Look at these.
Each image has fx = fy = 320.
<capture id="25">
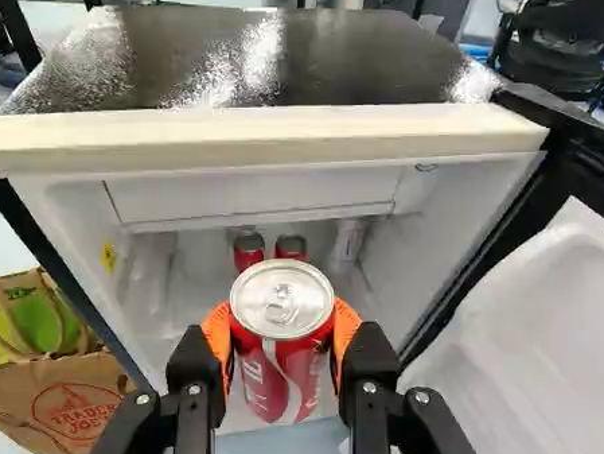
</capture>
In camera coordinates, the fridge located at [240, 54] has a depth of 35.1cm.
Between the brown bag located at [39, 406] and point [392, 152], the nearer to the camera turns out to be point [392, 152].
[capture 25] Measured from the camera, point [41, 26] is 308.4cm away.
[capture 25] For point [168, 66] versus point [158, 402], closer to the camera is point [158, 402].
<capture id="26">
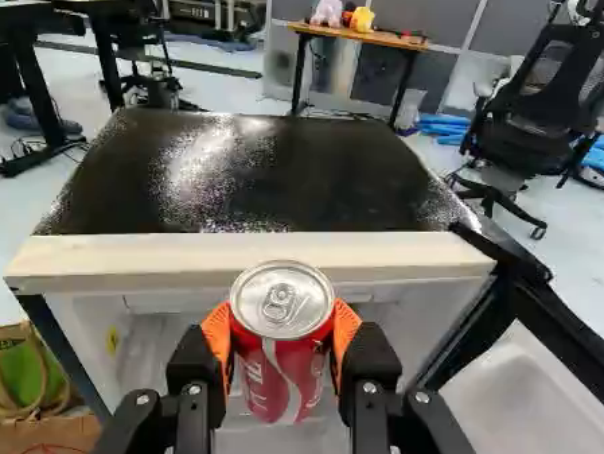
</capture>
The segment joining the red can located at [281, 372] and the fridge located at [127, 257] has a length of 16.6cm.
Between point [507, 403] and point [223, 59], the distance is 480.2cm.
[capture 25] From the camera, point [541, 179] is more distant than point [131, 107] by 5.1cm.
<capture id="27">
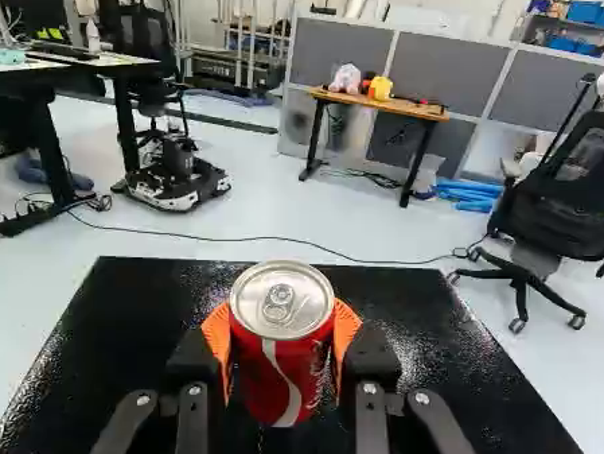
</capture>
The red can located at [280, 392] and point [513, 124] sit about 326.5cm from each other.
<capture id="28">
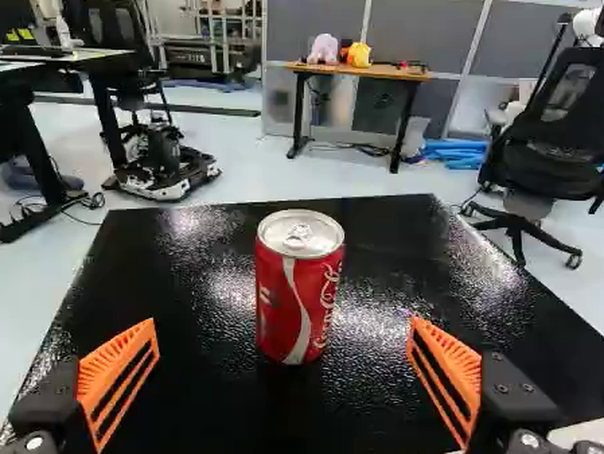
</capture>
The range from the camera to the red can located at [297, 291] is 19.9cm.
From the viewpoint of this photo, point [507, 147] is 171.4cm away.
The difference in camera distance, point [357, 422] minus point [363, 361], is -4.2cm.
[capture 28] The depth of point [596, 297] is 160.8cm.
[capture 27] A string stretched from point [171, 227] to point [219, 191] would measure 53.2cm.
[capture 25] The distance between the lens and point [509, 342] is 29.7cm.
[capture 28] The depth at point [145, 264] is 32.0cm.
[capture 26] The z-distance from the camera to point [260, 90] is 351.7cm.
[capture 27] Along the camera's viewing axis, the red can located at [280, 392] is 18.1cm out.
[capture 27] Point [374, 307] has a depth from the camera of 38.6cm.
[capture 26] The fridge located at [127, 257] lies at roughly 25.5cm from the camera.
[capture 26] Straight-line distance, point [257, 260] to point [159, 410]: 17.0cm.
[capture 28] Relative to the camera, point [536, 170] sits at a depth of 163.3cm.
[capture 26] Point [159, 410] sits 11.2cm from the camera.
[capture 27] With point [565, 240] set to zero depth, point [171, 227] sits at 34.9cm.
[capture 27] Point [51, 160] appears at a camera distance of 165.4cm.
